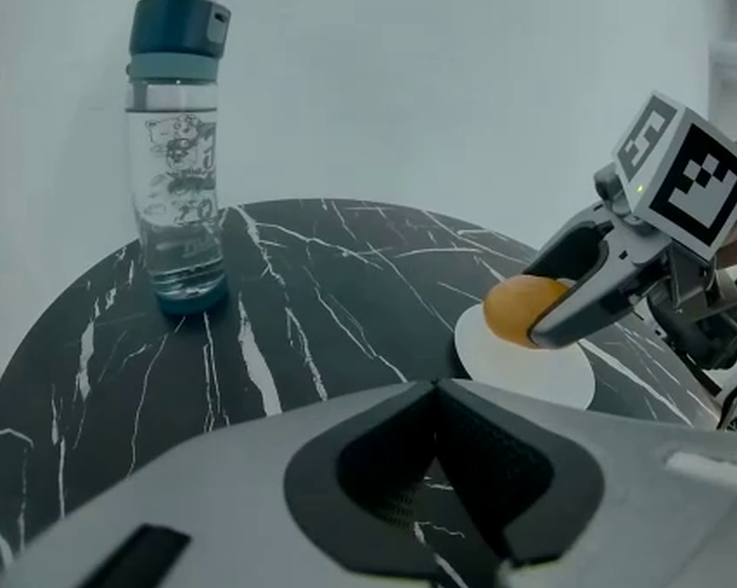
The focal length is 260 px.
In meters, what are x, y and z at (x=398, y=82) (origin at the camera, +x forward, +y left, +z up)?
(0.441, -0.041, 0.444)

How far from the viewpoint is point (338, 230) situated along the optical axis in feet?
1.331

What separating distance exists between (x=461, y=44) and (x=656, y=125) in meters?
0.573

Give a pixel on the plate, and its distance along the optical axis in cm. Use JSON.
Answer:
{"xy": [551, 376], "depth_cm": 21.3}

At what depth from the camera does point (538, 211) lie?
69.9 centimetres

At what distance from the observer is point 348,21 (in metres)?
0.352

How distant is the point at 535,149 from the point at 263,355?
800 millimetres

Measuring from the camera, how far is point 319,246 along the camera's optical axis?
1.183 ft

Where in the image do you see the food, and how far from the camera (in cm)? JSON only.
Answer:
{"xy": [518, 306], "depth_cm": 18.5}

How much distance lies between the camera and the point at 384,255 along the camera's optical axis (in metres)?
0.368

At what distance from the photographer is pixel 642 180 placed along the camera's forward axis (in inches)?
3.04

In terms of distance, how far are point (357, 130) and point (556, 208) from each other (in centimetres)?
70.4

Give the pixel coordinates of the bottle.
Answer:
(179, 159)

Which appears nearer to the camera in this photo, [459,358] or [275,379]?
[275,379]

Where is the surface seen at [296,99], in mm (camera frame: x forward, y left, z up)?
(434, 162, 369)

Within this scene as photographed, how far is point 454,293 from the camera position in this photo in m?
0.314

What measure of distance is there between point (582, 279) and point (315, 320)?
22.4 cm

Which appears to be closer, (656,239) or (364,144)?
(656,239)

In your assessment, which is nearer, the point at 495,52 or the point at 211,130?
the point at 211,130

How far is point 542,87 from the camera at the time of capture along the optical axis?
45.9cm
